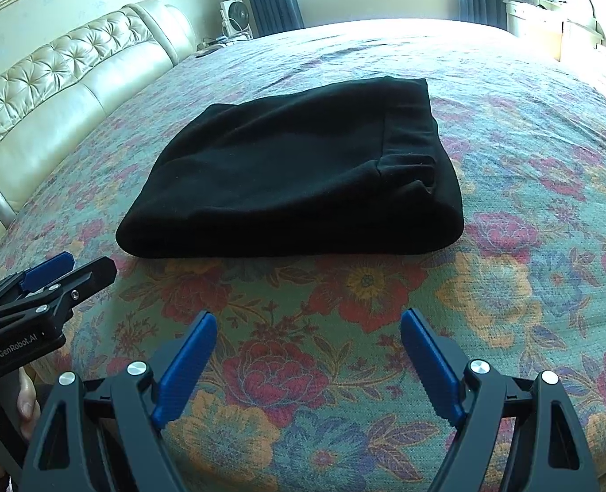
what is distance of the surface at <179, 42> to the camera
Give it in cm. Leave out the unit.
120.2
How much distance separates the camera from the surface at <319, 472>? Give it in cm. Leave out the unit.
11.5
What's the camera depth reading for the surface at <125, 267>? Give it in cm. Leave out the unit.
25.2
